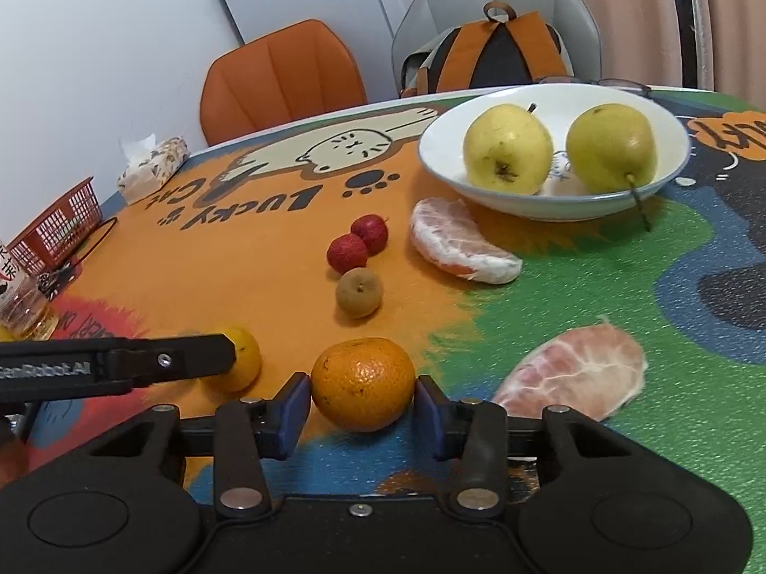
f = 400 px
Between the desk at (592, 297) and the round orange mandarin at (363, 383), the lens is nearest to the round orange mandarin.
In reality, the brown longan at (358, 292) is 2.7cm wide.
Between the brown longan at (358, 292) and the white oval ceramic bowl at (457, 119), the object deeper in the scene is the white oval ceramic bowl.
